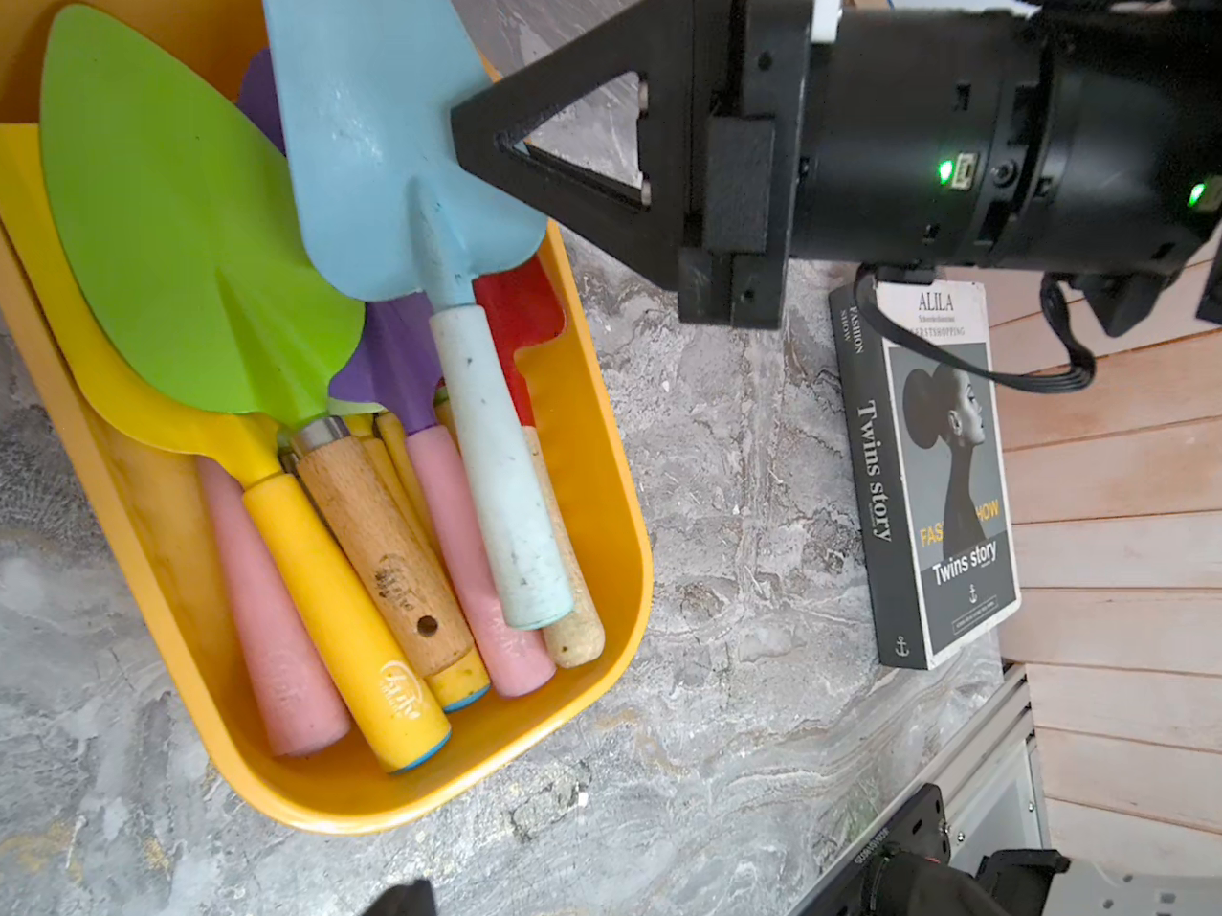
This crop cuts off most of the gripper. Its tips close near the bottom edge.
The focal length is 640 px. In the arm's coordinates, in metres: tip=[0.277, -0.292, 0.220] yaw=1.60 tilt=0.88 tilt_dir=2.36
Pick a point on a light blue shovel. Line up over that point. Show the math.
Light blue shovel: pixel (371, 122)
Where the gripper would land: (358, 736)
Gap right in the picture ≈ -0.019 m, ignoring height (the point only appears right of the landing spot because of the viewpoint)
Gap up in the picture ≈ 0.159 m
Picture right, in the arm's axes = (cos(yaw), sin(yaw)) = (cos(1.60), sin(1.60)) = (-0.029, 1.000)
Picture up, in the arm's axes = (-sin(yaw), cos(yaw)) = (-1.000, -0.029)
Move = gap right × picture right + gap up × picture up = -0.019 × (-0.029, 1.000) + 0.159 × (-1.000, -0.029) = (-0.158, -0.024) m
Goal = tip + move = (0.277, -0.292) + (-0.158, -0.024) = (0.119, -0.316) m
Length of the move = √((-0.158)² + (-0.024)²) = 0.160 m
Lined up before moving (within 0.02 m)? 0.160 ≥ 0.02, so no
